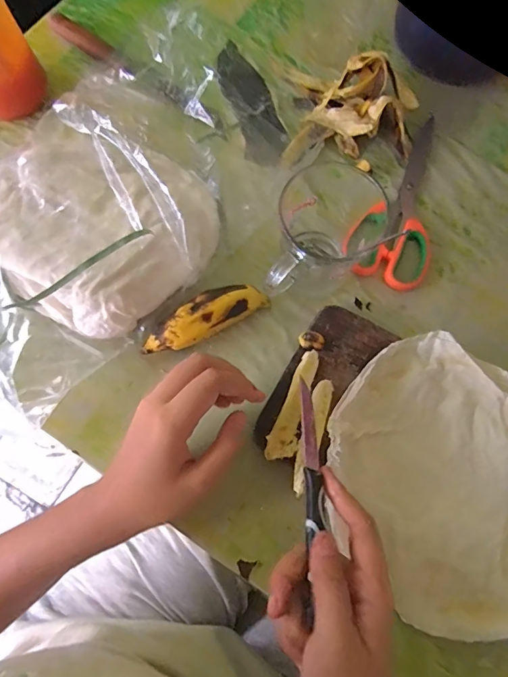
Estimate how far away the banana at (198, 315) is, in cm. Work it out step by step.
Edges: (142, 351), (257, 288)
Real size: about 10.8 cm
Apparent size = sqrt((257 - 142)^2 + (351 - 288)^2) = 131 px
Focal length: about 430 px
Distance = focal length * real size / apparent size = 430 * 10.8 / 131 = 35.5 cm
